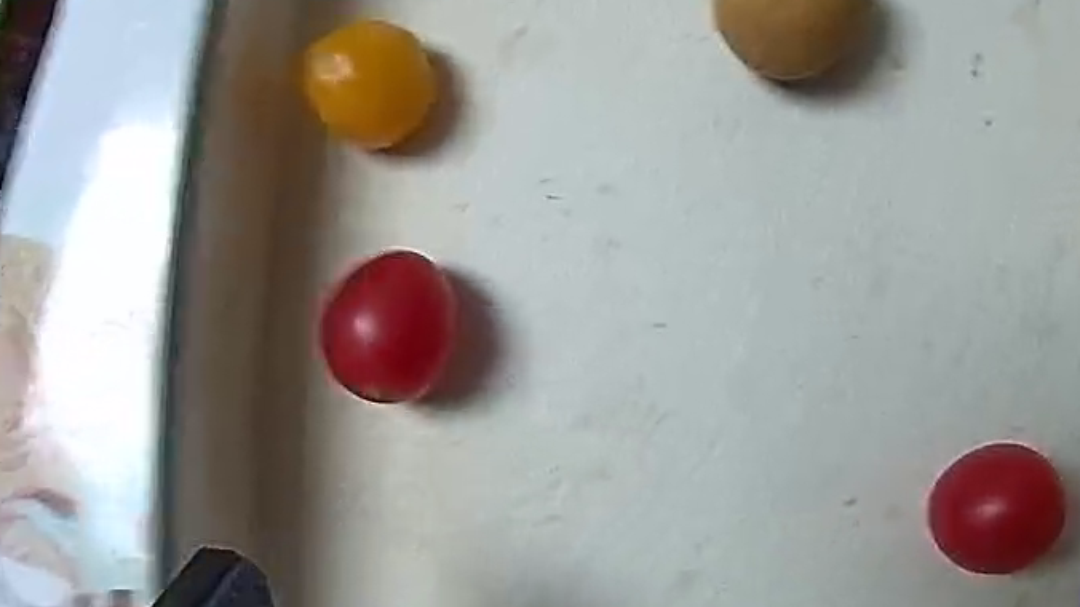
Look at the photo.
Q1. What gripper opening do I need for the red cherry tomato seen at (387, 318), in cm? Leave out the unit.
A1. 2.1

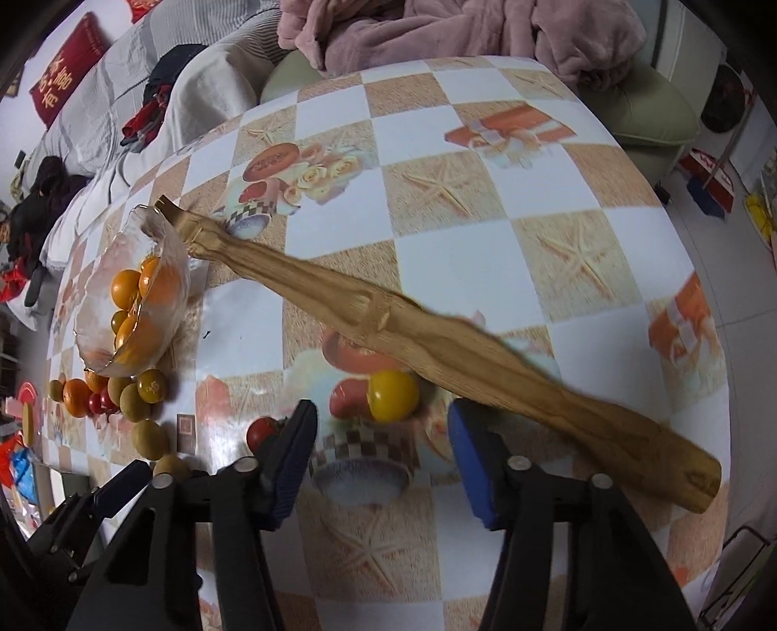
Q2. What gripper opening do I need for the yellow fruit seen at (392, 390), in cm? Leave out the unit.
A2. 2.1

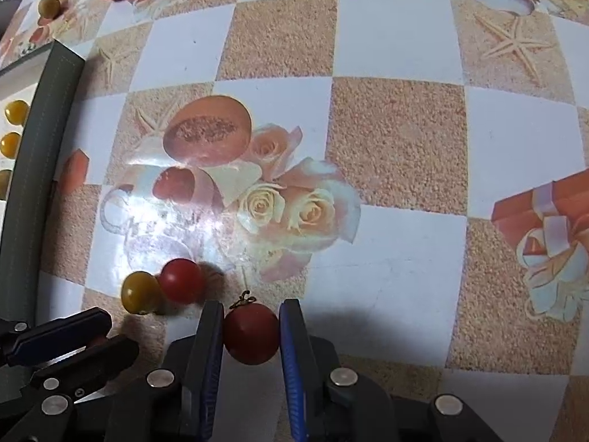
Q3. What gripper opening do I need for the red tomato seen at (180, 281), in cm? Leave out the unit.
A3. 2.0

